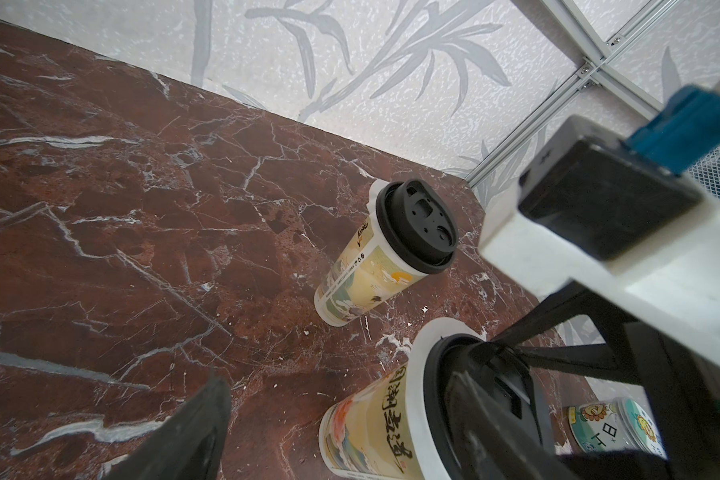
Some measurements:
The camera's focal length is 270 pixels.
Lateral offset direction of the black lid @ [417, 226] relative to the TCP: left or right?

Right

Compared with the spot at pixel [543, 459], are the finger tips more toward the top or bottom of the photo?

Top

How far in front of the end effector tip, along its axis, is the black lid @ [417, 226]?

Around 0.139 m

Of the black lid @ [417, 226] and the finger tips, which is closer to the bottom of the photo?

The finger tips

